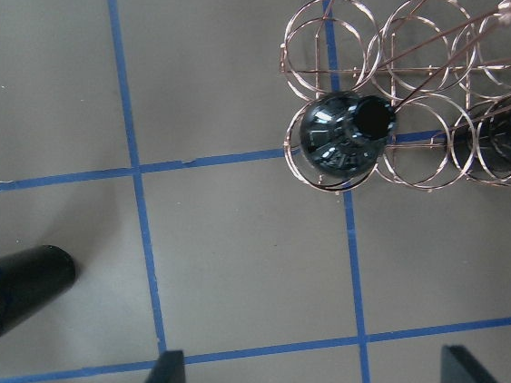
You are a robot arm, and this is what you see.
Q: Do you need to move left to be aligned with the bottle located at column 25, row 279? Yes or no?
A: Yes
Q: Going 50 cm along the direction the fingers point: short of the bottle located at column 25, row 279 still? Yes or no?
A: No
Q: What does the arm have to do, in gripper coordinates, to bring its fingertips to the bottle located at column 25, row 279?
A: Left: 26.0 cm, then down: 4.0 cm, then forward: 24.7 cm
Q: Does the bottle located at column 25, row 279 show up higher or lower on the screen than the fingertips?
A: Higher
